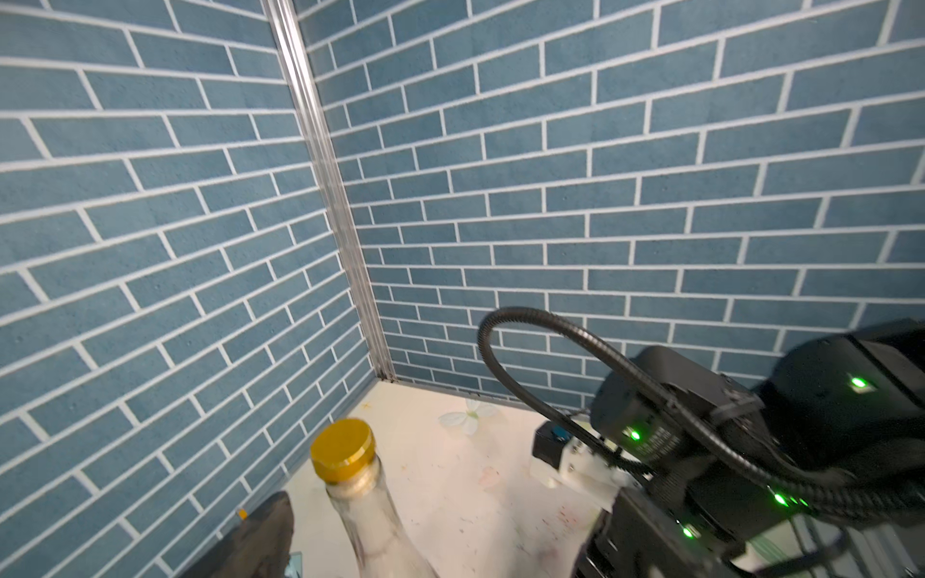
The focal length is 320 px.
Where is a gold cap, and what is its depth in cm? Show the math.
Pixel: (343, 449)
Edge pixels: (327, 427), (359, 472)
Size in pixels = sqrt((359 - 327)^2 + (472 - 427)^2) = 55 px
Real size ≈ 2.7 cm
Distance from the camera = focal length * real size / size in pixels = 320 * 2.7 / 55 = 15.7 cm
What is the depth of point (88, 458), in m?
0.374
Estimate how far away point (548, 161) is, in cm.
46.2
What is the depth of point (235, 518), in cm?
53.3
